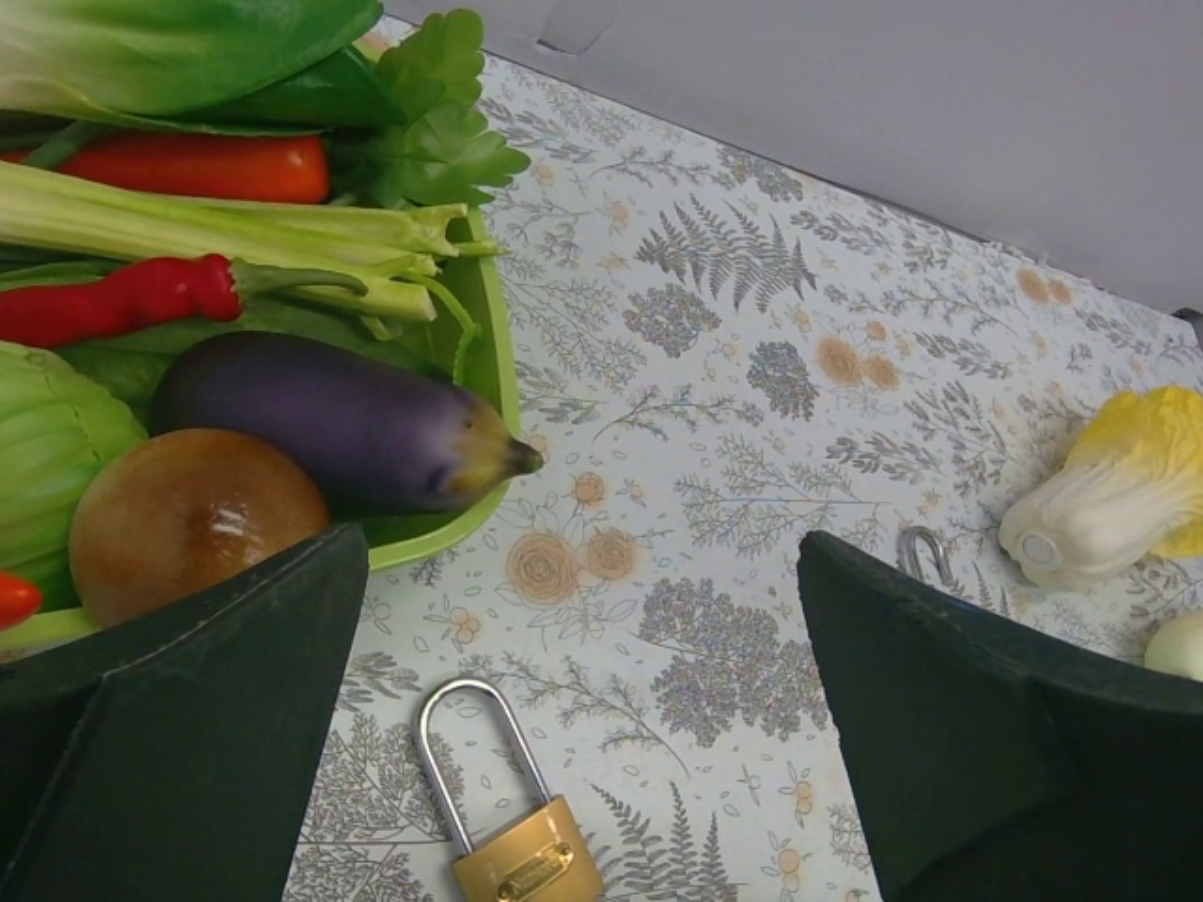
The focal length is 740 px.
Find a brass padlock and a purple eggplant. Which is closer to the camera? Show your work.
Brass padlock: at (540, 863), depth ≈ 31.8 cm
Purple eggplant: at (390, 440), depth ≈ 26.7 cm
Depths: 26.7 < 31.8
Answer: purple eggplant
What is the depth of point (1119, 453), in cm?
52.5
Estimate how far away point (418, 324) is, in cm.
34.9
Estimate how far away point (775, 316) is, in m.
0.531
